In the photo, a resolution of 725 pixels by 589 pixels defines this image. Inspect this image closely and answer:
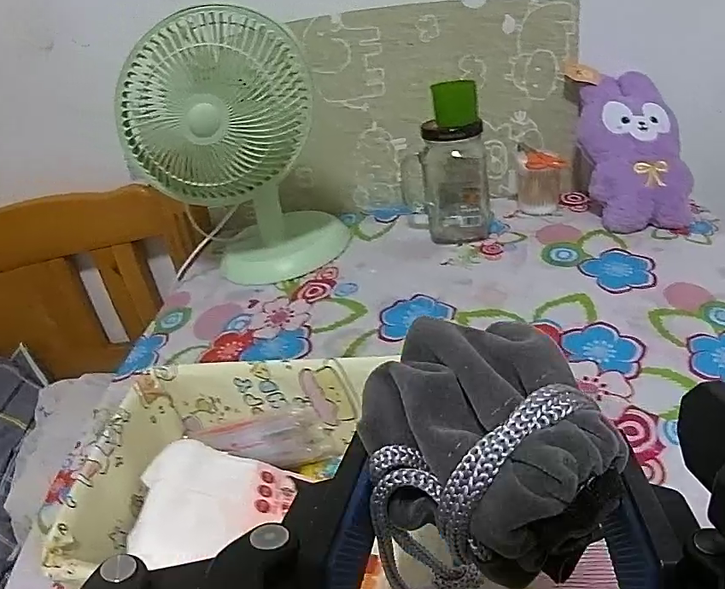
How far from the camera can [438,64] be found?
2.123ft

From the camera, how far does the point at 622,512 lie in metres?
0.08

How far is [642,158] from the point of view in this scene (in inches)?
21.51

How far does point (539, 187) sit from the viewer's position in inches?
24.90

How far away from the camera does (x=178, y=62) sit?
1.499ft

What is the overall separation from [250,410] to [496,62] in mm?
547

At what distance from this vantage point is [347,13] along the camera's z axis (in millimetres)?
626

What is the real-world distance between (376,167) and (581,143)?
285 millimetres

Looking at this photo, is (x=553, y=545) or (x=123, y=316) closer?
(x=553, y=545)

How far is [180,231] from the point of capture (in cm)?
77.0

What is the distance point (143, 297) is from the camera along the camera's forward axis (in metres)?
0.85

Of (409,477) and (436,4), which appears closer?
(409,477)

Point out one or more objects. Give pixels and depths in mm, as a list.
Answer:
- grey pouch (494, 433): 87 mm
- yellow cartoon-print fabric bin (79, 475): 254 mm

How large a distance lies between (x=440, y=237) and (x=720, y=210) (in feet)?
1.55

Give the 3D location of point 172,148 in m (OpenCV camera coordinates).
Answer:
(-0.201, -0.145, 0.502)

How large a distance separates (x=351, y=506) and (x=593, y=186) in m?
0.60

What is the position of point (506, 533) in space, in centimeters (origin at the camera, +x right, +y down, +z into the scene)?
(2.3, 4.0, 7.9)

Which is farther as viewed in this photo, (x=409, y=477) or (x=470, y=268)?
(x=470, y=268)
